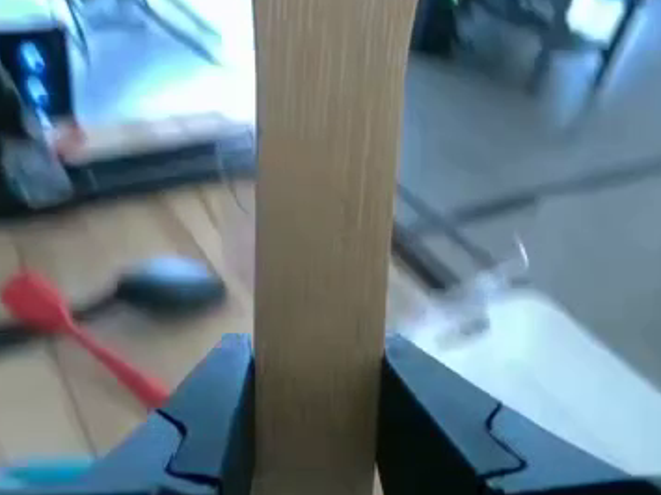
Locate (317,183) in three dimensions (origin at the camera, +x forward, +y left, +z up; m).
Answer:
(0.087, 0.002, 0.009)

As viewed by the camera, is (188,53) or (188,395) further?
(188,53)

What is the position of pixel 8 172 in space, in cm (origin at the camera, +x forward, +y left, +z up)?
(57.5, 32.1, 7.6)

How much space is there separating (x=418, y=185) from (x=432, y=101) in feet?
2.769

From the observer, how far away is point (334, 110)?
85 mm

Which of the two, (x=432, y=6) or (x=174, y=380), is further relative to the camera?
(x=432, y=6)

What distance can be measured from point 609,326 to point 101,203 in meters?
1.767

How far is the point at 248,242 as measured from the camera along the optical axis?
618 mm

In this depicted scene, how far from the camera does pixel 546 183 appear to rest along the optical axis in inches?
103.64

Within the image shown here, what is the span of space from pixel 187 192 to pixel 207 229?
0.236 feet

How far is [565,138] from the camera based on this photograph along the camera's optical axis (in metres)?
3.006

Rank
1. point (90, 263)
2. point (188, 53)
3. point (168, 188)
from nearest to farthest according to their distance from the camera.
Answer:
1. point (90, 263)
2. point (168, 188)
3. point (188, 53)

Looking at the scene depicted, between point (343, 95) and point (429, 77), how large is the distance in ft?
11.280

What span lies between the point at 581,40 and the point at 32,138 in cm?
343.9

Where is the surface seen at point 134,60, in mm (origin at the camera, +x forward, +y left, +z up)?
(2977, 984, 940)

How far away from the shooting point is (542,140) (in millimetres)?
2953

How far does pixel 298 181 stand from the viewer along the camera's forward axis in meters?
0.087

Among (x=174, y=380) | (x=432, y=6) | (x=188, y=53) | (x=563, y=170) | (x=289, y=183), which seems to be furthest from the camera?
(x=432, y=6)

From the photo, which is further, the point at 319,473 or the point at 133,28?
the point at 133,28

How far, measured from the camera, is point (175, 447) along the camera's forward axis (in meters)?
0.064

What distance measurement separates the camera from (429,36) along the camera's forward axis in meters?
3.618

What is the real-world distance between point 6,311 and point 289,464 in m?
0.478

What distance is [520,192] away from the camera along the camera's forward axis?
2527mm
